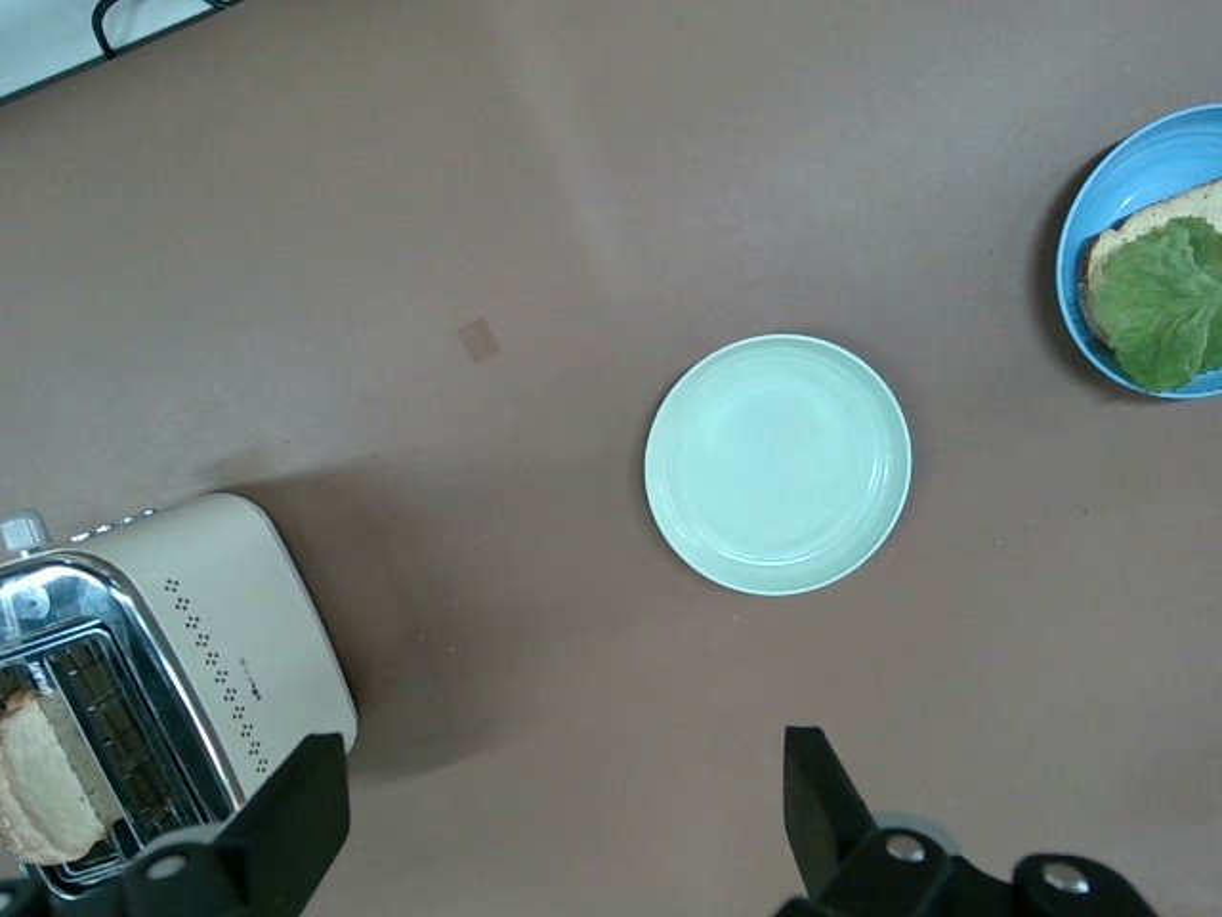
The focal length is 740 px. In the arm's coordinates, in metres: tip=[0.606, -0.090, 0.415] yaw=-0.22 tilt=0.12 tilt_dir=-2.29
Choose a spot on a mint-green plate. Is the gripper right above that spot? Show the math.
Mint-green plate: pixel (779, 465)
Going straight down, the gripper lands at: (635, 439)
Error right in the image ≈ 0.111 m
Error up in the image ≈ -0.020 m
Image right, in the arm's axes = (cos(yaw), sin(yaw)) = (cos(-0.22), sin(-0.22)) = (0.976, -0.218)
Image up, in the arm's axes = (-sin(yaw), cos(yaw)) = (0.218, 0.976)
Move = error right × image right + error up × image up = 0.111 × (0.976, -0.218) + (-0.020) × (0.218, 0.976) = (0.104, -0.044) m
New position = tip + move = (0.606, -0.090) + (0.104, -0.044) = (0.710, -0.134) m
Distance to move = √(0.104² + (-0.044)²) = 0.113 m
Lined up (within 0.02 m)? 0.113 ≥ 0.02, so no
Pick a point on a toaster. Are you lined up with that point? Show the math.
Toaster: pixel (230, 612)
Going straight down, the gripper lands at: (635, 439)
Error right in the image ≈ -0.272 m
Error up in the image ≈ -0.098 m
Image right, in the arm's axes = (cos(yaw), sin(yaw)) = (cos(-0.22), sin(-0.22)) = (0.976, -0.218)
Image up, in the arm's axes = (-sin(yaw), cos(yaw)) = (0.218, 0.976)
Move = error right × image right + error up × image up = -0.272 × (0.976, -0.218) + (-0.098) × (0.218, 0.976) = (-0.287, -0.036) m
New position = tip + move = (0.606, -0.090) + (-0.287, -0.036) = (0.319, -0.126) m
Distance to move = √((-0.287)² + (-0.036)²) = 0.289 m
Lined up (within 0.02 m)? 0.289 ≥ 0.02, so no
